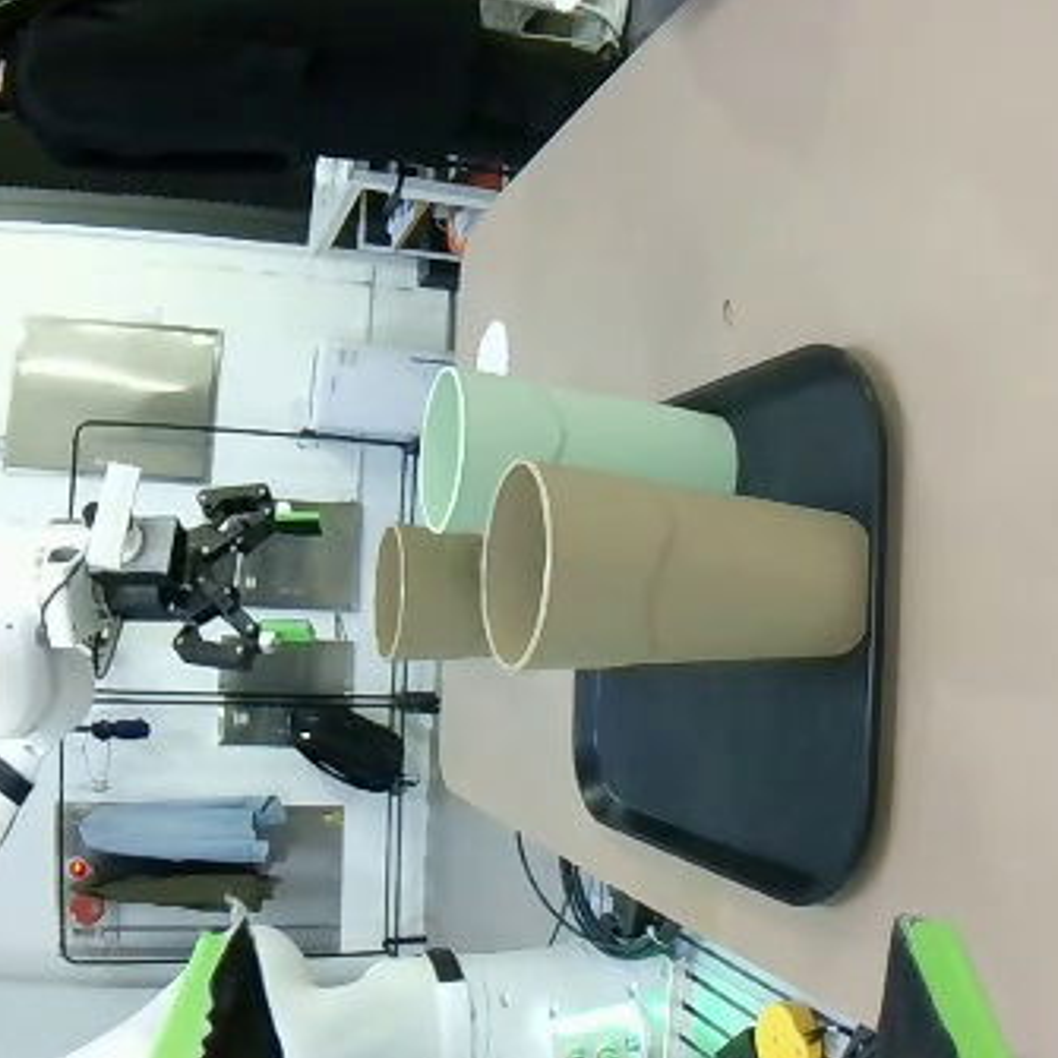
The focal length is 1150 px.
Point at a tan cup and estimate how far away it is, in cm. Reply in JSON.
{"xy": [604, 570], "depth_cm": 43.1}
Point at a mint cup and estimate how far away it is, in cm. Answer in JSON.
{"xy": [487, 427], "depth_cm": 54.5}
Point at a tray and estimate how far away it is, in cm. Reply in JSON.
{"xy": [746, 769], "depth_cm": 59.3}
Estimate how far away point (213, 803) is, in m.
4.030
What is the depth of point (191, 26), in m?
2.021
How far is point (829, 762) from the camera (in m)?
0.519
